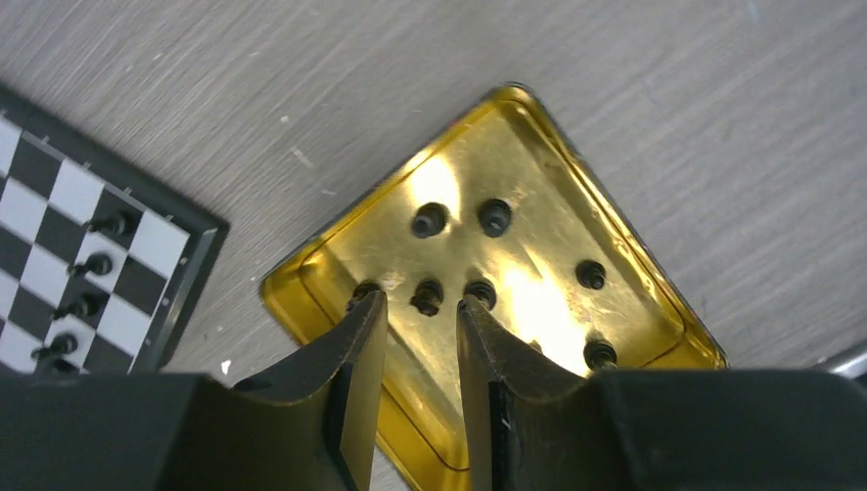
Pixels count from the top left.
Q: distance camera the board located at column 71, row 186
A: About 27.8cm
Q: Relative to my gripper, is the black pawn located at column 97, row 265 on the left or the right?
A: Left
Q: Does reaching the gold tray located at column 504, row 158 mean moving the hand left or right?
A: Right
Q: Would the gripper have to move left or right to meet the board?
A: Left
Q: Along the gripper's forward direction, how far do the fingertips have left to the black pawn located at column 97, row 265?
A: About 8.9cm
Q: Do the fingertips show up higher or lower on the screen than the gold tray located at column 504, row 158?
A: Lower
